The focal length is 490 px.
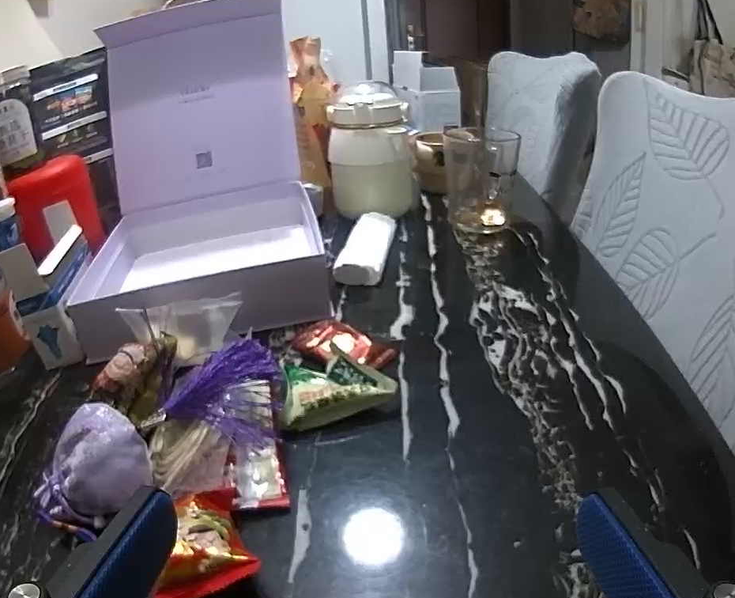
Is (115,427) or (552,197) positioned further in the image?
(552,197)

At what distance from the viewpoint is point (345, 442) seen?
282 millimetres

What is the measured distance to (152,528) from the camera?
0.301 ft

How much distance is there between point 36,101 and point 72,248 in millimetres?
237

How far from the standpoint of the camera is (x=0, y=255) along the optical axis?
0.310 metres

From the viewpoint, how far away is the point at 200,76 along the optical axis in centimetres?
52.0

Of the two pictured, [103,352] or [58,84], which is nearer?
[103,352]

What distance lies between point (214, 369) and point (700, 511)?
11.53 inches

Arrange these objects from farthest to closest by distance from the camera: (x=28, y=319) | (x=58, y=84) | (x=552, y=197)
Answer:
(x=552, y=197)
(x=58, y=84)
(x=28, y=319)

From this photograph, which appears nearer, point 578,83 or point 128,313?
point 128,313

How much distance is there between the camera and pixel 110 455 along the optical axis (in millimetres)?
228

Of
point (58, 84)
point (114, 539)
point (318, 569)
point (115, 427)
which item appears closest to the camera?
point (114, 539)

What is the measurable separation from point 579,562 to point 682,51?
7.155ft

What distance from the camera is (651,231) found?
0.456 m

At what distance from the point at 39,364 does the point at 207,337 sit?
0.194 m

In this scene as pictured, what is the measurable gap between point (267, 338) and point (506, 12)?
4.023m

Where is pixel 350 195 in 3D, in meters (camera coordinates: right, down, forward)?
(-0.020, -0.120, 0.557)

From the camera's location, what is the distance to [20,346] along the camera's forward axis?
0.361 metres

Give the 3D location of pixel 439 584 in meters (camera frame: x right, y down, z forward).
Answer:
(0.033, 0.131, 0.196)

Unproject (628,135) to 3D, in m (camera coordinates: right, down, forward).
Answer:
(0.302, -0.198, 0.490)

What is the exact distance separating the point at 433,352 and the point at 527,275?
0.501 ft

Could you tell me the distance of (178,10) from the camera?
0.464 m

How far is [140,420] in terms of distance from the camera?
11.00 inches
